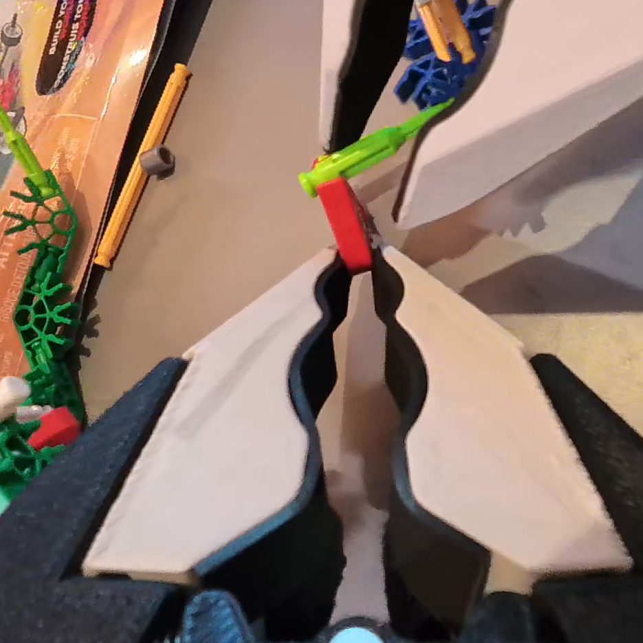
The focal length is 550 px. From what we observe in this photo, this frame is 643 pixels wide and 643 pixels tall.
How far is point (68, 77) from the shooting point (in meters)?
0.245

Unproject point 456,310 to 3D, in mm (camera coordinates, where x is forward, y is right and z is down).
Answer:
(105, 27, -2)

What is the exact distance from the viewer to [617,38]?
6.6 cm

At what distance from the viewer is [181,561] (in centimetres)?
6.6

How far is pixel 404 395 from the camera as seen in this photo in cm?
10.5

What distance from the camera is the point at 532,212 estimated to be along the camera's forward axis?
14.2 cm

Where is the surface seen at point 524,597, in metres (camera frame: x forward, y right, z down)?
(0.060, 0.023, 0.030)

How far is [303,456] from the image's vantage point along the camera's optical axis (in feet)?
0.254

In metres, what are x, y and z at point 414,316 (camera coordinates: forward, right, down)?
(0.104, 0.019, -0.001)

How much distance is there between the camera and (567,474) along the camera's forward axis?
72mm

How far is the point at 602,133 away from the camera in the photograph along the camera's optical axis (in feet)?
0.450

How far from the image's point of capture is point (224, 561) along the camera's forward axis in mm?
66
